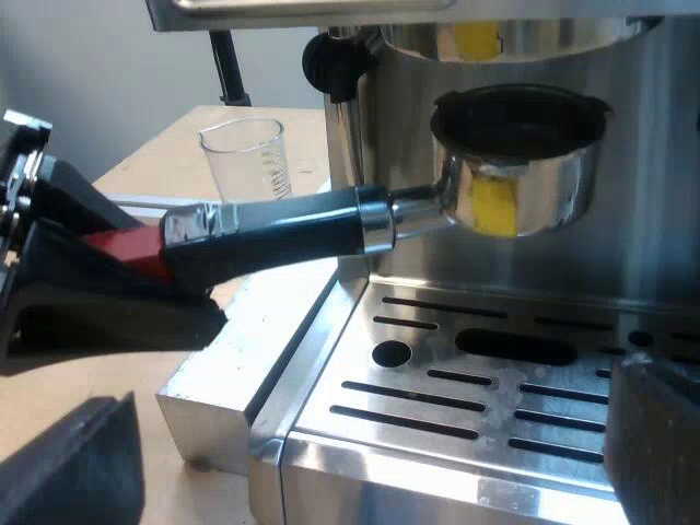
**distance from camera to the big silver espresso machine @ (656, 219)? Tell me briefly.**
I'd estimate 11.8 inches.

